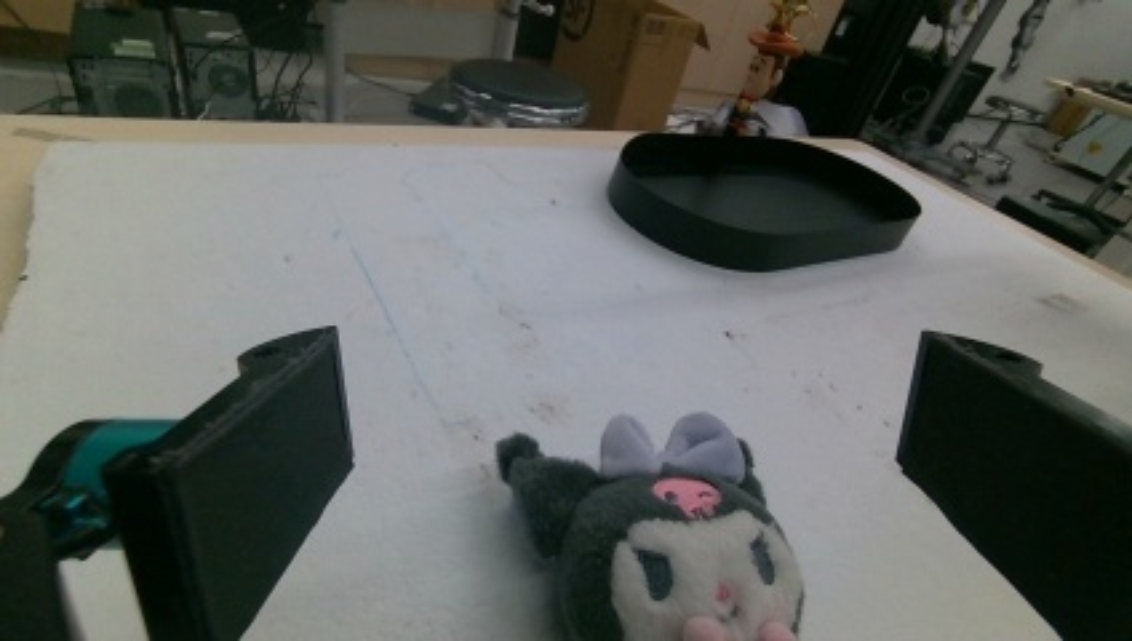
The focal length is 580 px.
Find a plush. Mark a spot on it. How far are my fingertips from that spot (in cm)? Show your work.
Where the fingertips would meet: pixel (615, 359), depth: about 11.4 cm
Plush: pixel (668, 543), depth: about 14.6 cm
Ahead = object depth - fingertip depth = 14.6 - 11.4 = 3.2 cm
Right of the fingertips: about 1.6 cm
Down from the fingertips: about 4.9 cm
Distance = sqrt(ahead^2 + right^2 + down^2) = sqrt(3.2^2 + 1.6^2 + 4.9^2) = 6.1 cm
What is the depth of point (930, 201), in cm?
62.0
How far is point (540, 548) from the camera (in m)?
0.168
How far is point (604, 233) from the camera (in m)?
0.381
